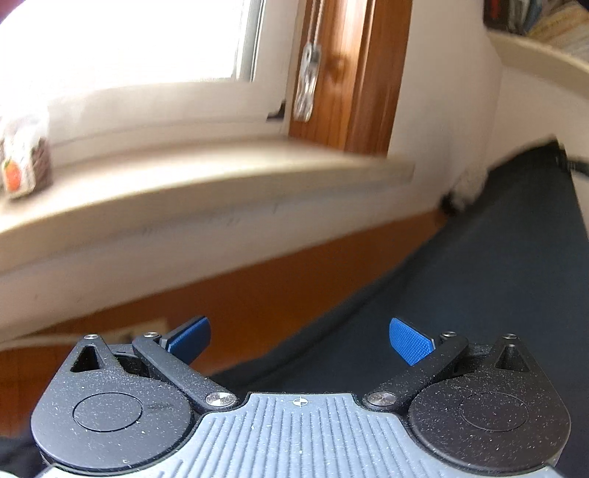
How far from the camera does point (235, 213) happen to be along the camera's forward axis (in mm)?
245

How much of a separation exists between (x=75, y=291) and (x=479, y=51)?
31.30 inches

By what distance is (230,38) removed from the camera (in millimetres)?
253

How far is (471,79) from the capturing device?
0.425 metres

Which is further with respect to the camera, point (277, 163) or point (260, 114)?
point (260, 114)

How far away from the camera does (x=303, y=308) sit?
0.249m

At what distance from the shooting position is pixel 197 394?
0.203 feet

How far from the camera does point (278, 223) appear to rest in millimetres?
285

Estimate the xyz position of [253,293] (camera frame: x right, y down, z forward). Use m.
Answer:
(-0.044, 0.043, 0.253)

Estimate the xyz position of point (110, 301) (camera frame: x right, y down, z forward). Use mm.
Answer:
(-167, 47, 196)

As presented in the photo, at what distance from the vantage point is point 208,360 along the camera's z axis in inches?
7.23

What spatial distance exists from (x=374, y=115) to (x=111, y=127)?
28.3 cm

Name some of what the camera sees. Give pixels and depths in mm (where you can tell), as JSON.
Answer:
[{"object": "windowsill", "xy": [206, 177], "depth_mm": 174}, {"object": "wooden table", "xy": [276, 291], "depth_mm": 262}, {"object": "black garment", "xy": [478, 279]}]

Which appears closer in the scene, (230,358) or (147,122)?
(230,358)

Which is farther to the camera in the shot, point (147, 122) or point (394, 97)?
point (394, 97)

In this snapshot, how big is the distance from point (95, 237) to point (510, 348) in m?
0.217

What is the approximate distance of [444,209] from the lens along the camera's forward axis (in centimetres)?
54.8

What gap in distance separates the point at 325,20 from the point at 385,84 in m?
0.109
